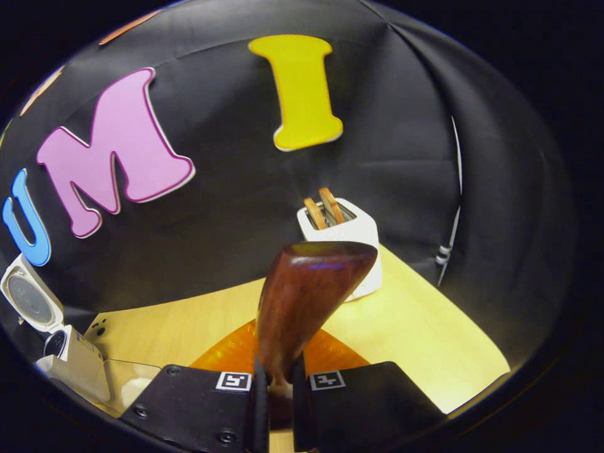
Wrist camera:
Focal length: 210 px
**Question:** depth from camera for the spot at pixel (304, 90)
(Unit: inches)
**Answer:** About 12.1 inches from the camera.

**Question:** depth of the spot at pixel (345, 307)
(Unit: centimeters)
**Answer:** Somewhere near 36.4 centimeters.

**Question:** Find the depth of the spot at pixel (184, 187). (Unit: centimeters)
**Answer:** Roughly 33.0 centimeters.

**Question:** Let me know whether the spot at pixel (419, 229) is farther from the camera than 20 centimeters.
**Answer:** Yep

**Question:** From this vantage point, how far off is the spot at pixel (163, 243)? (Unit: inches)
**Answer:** About 14.7 inches from the camera.

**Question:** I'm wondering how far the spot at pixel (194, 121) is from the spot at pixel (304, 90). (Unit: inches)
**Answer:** My estimate is 8.4 inches.

